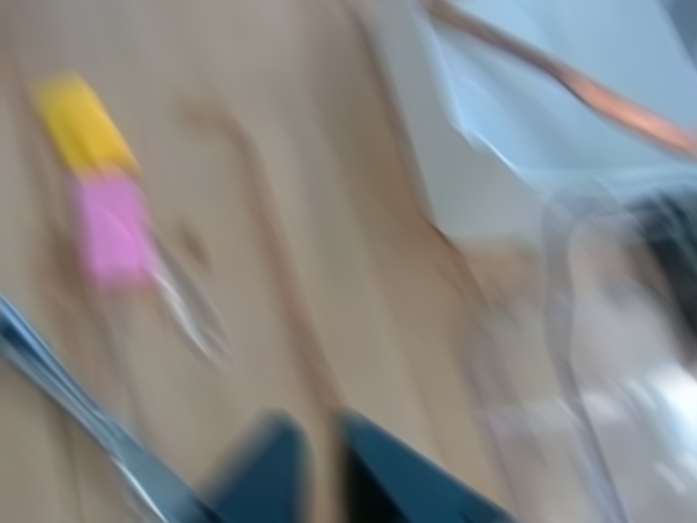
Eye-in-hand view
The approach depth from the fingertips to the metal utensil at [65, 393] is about 190 mm.
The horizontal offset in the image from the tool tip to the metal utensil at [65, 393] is 100 mm left.
